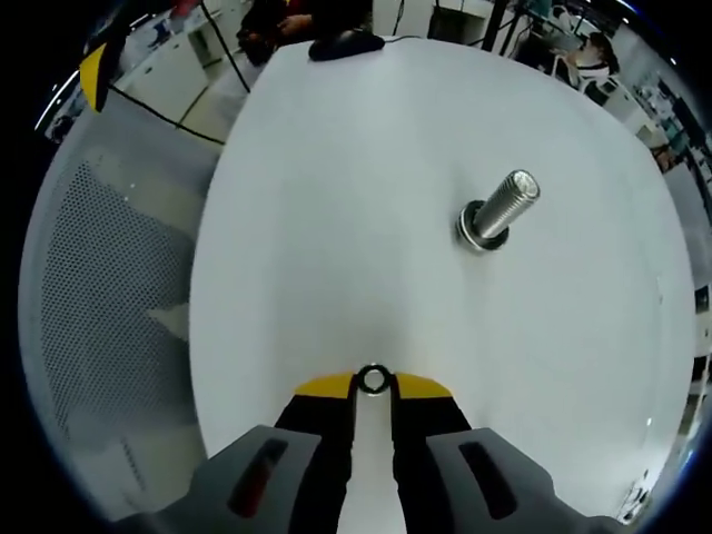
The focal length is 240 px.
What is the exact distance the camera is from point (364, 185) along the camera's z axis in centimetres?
16.1

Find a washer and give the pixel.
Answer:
[364, 379]

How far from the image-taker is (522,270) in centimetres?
14.4

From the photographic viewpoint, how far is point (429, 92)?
192 mm

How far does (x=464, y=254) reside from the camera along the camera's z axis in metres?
0.147

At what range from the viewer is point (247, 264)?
0.489 ft

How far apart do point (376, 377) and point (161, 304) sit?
0.175 metres

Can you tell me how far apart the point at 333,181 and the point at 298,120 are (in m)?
0.088

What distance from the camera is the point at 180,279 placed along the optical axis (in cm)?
15.1

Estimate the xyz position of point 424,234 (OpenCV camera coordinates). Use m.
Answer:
(0.039, -0.025, 0.151)

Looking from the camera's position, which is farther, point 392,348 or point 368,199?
point 368,199

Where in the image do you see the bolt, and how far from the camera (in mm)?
[501,213], 106 mm

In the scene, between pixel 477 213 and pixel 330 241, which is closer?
pixel 477 213

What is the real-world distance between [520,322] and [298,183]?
188 millimetres

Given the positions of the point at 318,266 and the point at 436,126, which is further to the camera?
the point at 436,126

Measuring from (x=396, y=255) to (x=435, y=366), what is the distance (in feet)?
0.241

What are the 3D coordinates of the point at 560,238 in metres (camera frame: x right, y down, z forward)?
(0.167, -0.029, 0.150)

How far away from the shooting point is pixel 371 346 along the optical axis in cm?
13.5

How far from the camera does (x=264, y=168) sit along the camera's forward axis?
0.169m
